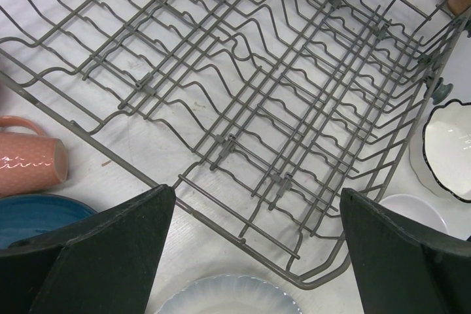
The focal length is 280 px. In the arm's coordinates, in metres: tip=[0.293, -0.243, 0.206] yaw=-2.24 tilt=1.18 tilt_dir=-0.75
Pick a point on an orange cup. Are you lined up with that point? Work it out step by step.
Orange cup: pixel (26, 163)
Where the gripper would land if lowered straight down: (229, 220)
Offset right in the image ≈ -0.197 m
Offset up in the image ≈ 0.042 m
Image right, in the arm's axes = (cos(yaw), sin(yaw)) = (cos(-2.24), sin(-2.24)) = (-0.620, -0.784)
Image up, in the arm's axes = (-sin(yaw), cos(yaw)) = (0.784, -0.620)
Move = offset right × image right + offset up × image up = -0.197 × (-0.620, -0.784) + 0.042 × (0.784, -0.620) = (0.155, 0.128) m
New position = tip + move = (0.293, -0.243) + (0.155, 0.128) = (0.448, -0.115) m
Distance to move = √(0.155² + 0.128²) = 0.201 m
Lined up (within 0.02 m)? 0.201 ≥ 0.02, so no
